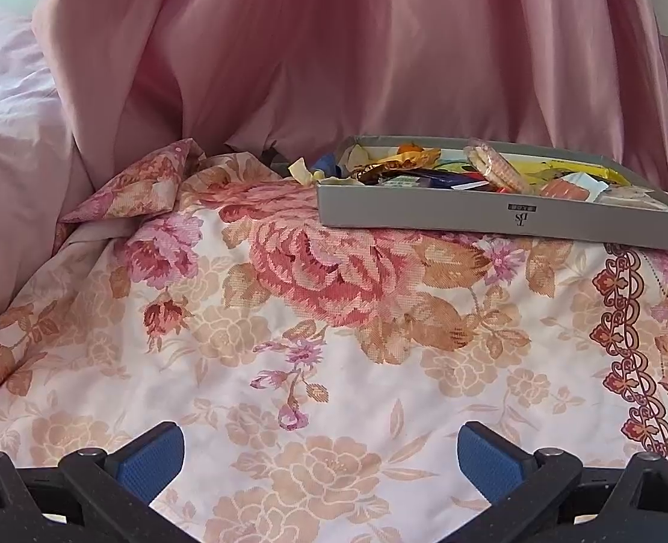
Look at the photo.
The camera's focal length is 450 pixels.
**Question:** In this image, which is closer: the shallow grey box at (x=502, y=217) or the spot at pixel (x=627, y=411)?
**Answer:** The spot at pixel (x=627, y=411).

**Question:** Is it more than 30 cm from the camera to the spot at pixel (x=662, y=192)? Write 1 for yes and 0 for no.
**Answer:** 1

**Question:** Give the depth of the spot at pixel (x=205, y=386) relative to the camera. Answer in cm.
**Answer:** The spot at pixel (x=205, y=386) sits about 30.6 cm away.

